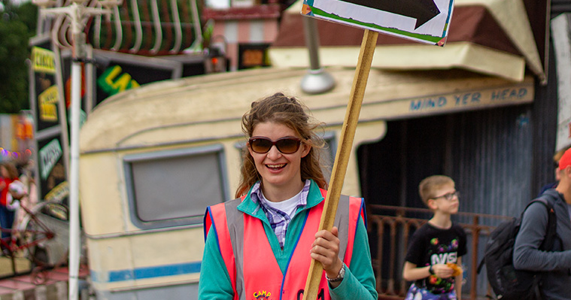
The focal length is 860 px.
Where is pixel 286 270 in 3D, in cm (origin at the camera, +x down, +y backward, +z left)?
(39, -277, 0)

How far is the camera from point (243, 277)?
9.20ft

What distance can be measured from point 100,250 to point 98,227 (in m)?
0.24

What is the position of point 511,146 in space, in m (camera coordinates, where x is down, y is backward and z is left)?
(-0.04, -9.86, -2.58)

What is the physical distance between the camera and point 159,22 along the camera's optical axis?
14726 mm

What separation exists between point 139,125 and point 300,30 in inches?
118

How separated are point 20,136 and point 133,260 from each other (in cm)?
2997

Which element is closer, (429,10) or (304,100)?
(429,10)

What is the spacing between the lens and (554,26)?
9.41m

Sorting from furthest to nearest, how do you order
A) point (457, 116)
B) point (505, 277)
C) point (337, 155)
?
point (457, 116) → point (505, 277) → point (337, 155)

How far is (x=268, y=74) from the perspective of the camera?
1000 cm

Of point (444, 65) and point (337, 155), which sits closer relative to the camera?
point (337, 155)

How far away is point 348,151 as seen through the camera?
2.74m

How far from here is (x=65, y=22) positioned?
1029cm

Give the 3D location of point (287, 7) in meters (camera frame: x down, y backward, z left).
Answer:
(-2.09, -12.62, -0.03)

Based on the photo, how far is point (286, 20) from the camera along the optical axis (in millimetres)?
11093

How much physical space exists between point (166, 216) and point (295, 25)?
11.3 feet

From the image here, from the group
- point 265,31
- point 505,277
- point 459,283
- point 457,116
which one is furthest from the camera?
point 265,31

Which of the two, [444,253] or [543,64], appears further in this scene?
[543,64]

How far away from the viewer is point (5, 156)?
121 ft

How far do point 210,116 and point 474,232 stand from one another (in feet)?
9.56

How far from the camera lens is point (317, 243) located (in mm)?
2597

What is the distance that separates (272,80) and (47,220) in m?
5.28
